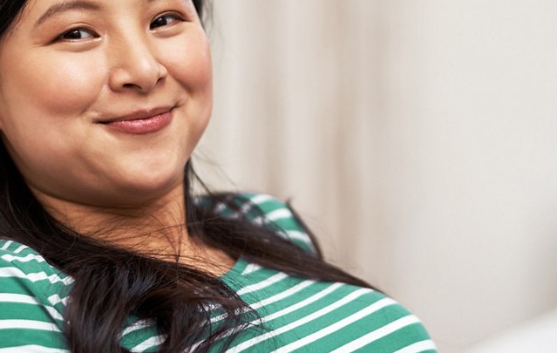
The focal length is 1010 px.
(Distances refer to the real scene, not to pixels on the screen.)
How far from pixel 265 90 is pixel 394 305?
1.93 metres

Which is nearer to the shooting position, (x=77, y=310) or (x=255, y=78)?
(x=77, y=310)

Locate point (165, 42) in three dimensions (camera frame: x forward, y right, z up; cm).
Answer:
(96, -11, 13)

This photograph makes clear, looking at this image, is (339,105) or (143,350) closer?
(143,350)

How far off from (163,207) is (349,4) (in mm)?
1906

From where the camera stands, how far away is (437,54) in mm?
2967

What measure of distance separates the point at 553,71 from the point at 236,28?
910mm

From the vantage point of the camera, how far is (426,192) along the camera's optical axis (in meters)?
3.01

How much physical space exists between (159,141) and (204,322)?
200mm

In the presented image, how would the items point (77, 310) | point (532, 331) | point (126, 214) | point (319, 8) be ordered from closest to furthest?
point (77, 310) < point (126, 214) < point (532, 331) < point (319, 8)

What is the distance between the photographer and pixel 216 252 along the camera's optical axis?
107 cm

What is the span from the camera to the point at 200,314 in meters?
0.84

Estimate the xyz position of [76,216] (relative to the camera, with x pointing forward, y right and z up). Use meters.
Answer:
(1.00, -0.20, -0.04)

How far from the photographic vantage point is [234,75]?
290 centimetres

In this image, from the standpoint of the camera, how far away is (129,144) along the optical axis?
36.8 inches

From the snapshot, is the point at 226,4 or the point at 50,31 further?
the point at 226,4

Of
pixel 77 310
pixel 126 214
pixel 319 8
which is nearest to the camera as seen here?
pixel 77 310

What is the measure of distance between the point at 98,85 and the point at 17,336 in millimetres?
266

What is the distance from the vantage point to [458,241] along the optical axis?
300 cm

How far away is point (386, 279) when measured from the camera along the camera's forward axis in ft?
9.54

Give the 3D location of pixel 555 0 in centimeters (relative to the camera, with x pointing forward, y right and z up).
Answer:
(287, 79, 50)

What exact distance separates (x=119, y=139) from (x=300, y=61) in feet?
6.40

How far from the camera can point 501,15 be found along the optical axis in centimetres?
291
